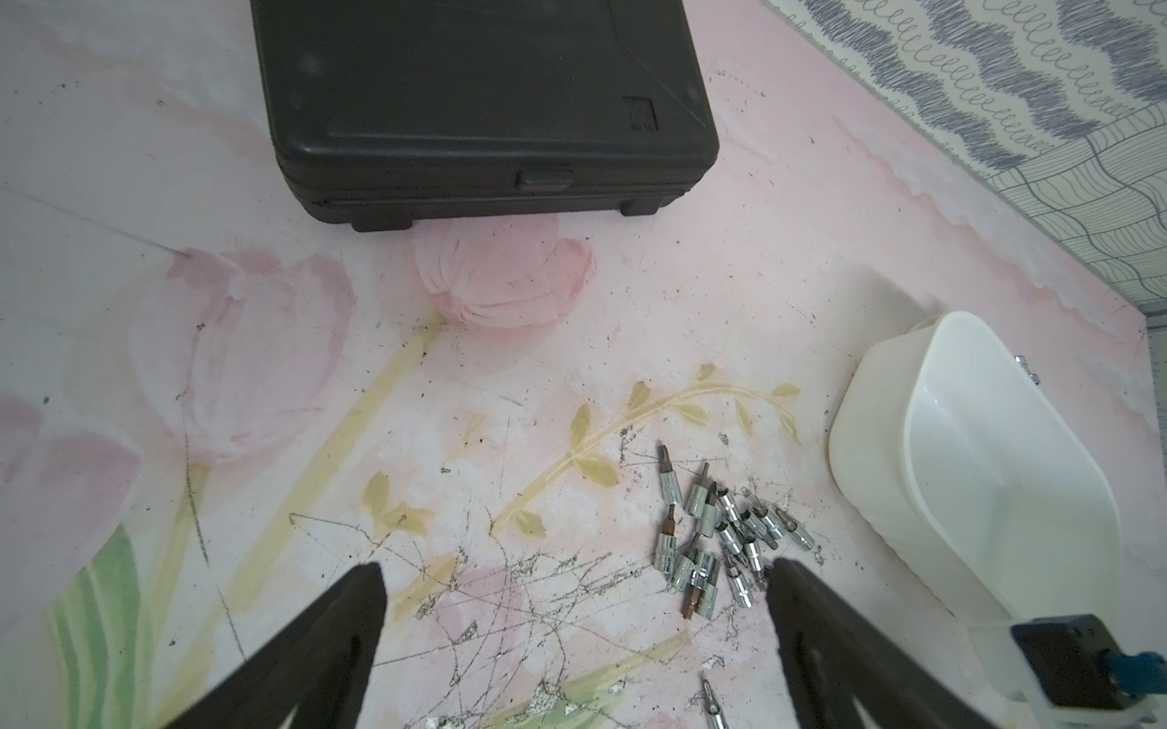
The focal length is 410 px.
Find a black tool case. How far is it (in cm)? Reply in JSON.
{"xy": [444, 107], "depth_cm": 18.3}
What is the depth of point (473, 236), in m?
0.245
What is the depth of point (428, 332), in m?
0.226
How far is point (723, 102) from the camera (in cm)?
34.4
